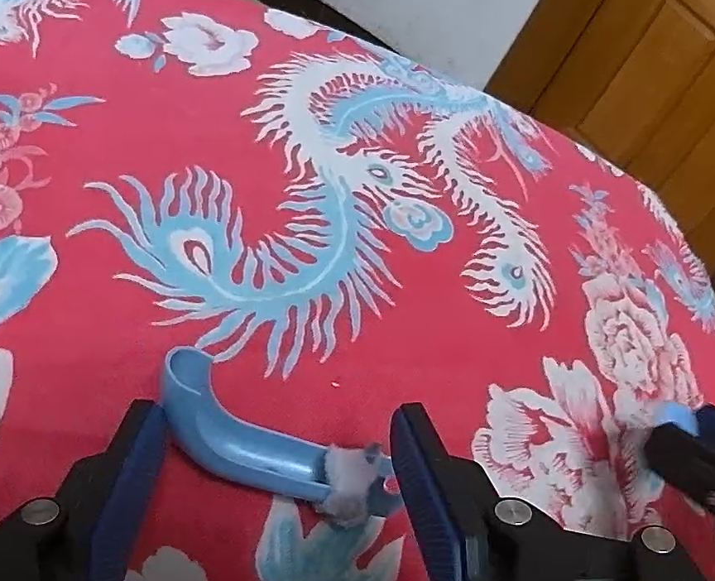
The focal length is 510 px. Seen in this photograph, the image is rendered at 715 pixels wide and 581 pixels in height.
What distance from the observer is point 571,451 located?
0.632 ft

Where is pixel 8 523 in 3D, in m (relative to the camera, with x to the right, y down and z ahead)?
(-0.055, 0.039, 0.063)

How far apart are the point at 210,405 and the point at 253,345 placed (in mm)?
36

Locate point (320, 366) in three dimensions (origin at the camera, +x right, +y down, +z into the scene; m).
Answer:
(-0.012, 0.025, 0.167)

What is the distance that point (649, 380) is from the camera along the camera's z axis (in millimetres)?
247

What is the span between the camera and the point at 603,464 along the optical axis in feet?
0.64

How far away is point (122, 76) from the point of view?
212mm

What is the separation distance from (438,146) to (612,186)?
0.641 ft

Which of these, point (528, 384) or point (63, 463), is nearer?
point (63, 463)

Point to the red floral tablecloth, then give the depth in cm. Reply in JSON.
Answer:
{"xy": [46, 376], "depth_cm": 12.4}

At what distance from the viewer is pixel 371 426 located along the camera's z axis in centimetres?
16.2

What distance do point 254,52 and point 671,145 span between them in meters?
1.45

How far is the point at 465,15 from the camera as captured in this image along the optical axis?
1.25 metres

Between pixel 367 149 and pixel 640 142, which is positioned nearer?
pixel 367 149

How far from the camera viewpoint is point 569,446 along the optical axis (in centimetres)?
19.4

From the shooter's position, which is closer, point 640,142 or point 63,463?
point 63,463

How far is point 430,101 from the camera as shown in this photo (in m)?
0.32

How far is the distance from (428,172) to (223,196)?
117 mm
